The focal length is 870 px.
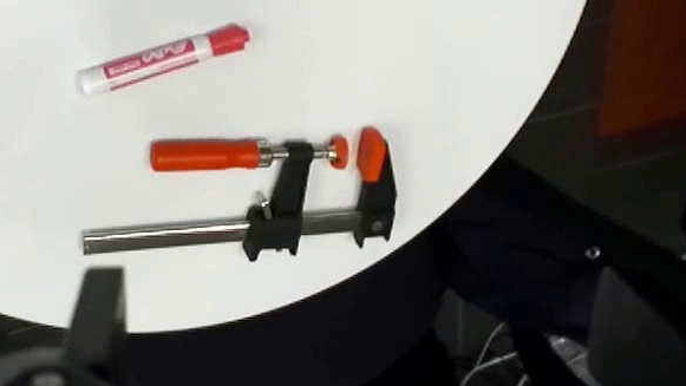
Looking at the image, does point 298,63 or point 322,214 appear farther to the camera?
point 322,214

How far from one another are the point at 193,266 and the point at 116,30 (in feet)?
0.741

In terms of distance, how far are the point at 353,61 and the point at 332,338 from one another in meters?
0.622

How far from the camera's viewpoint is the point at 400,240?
2.562 ft

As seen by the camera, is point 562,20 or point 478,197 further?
point 478,197

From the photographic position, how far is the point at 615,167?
1.980m

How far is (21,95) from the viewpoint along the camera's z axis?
0.577m

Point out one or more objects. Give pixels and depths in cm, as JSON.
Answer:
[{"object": "red-and-black bar clamp", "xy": [274, 228], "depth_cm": 70.0}]

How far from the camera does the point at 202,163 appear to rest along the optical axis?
0.645 metres

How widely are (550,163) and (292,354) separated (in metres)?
0.909

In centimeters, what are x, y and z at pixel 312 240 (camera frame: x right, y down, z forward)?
(-2.8, 4.1, 74.9)

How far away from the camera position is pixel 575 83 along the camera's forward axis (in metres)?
1.801

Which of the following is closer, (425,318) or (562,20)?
(562,20)

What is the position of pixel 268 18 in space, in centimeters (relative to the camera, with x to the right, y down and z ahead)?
(-5.3, -12.4, 61.5)

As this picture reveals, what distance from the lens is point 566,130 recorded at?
1.869 m

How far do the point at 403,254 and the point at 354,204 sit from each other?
44.4 centimetres

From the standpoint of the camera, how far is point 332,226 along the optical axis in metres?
0.735

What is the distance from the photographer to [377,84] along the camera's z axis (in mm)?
682
